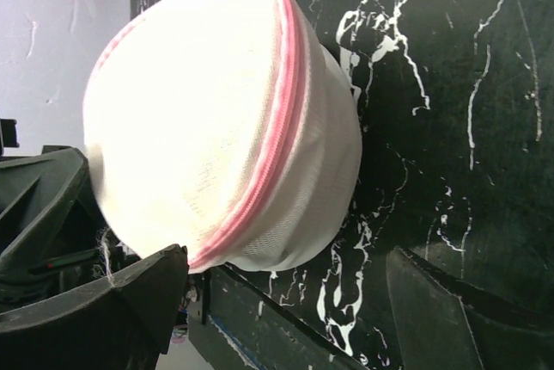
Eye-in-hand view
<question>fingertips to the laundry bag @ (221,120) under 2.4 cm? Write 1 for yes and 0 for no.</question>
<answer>0</answer>
